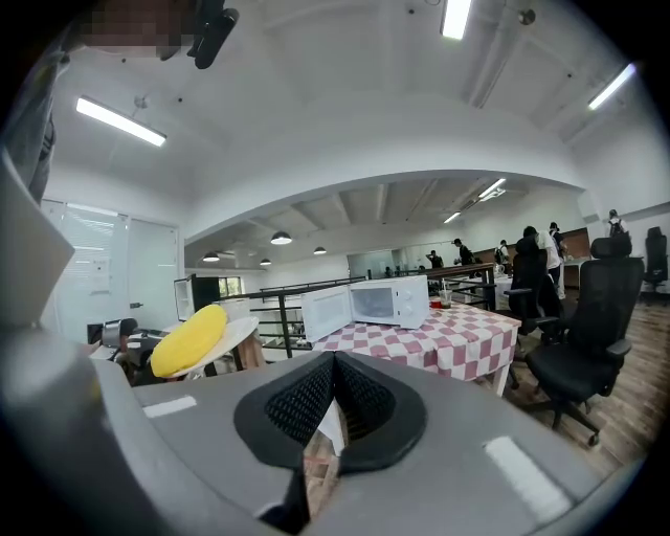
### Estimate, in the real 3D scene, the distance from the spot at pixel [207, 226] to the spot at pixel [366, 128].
It comes to 9.3 ft.

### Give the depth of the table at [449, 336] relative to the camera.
It's 1.8 ft away.

